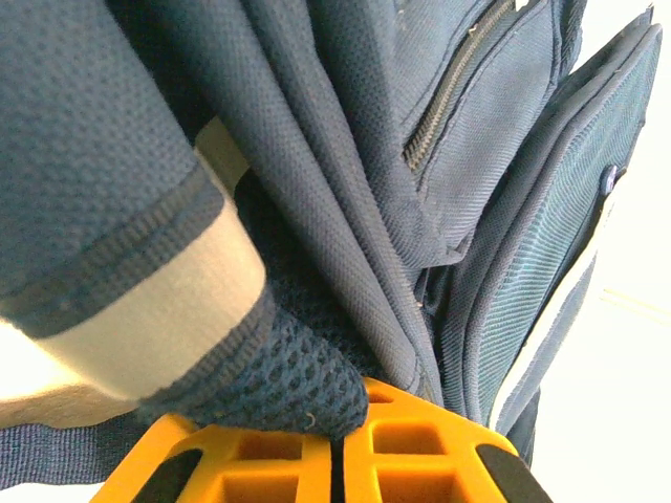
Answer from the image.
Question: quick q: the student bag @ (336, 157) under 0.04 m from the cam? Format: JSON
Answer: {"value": false}

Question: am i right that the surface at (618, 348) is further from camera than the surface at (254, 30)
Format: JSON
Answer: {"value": true}

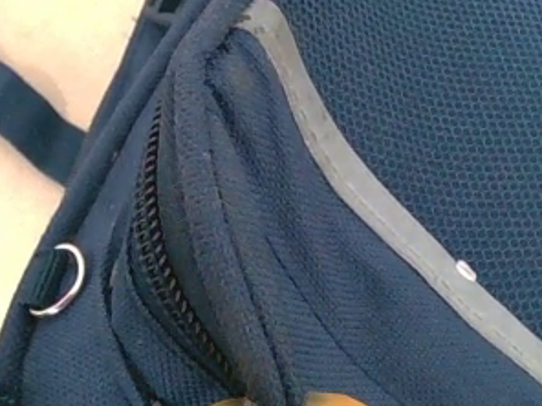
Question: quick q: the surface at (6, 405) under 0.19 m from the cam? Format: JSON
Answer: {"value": true}

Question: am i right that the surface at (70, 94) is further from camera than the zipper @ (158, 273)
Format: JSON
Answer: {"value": true}

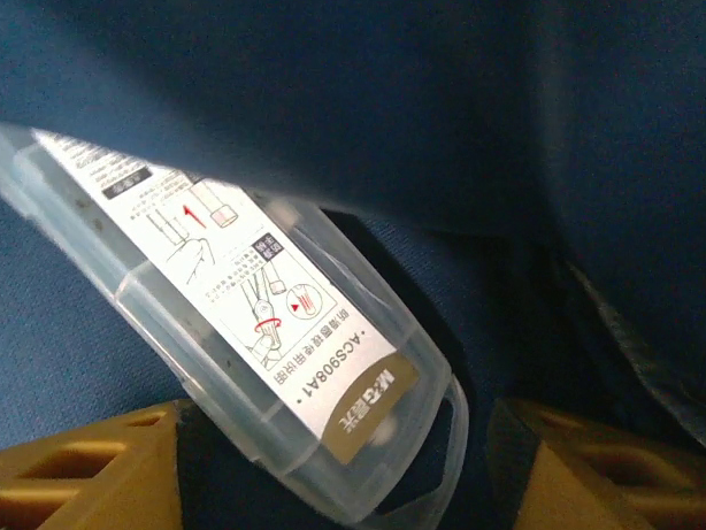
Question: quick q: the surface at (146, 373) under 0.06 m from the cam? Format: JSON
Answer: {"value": false}

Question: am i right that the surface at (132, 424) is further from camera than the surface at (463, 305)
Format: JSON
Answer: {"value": false}

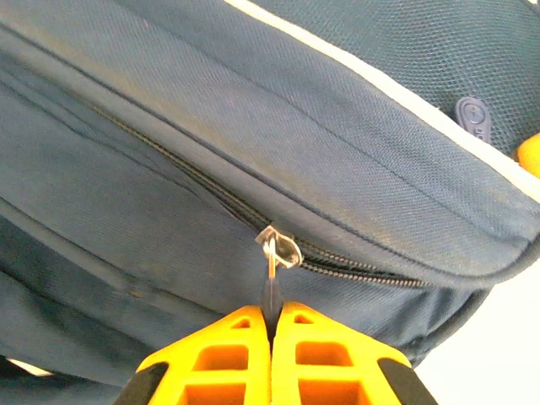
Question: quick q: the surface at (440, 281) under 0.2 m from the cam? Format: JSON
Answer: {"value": true}

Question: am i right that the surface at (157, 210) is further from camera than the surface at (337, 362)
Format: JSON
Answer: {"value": true}

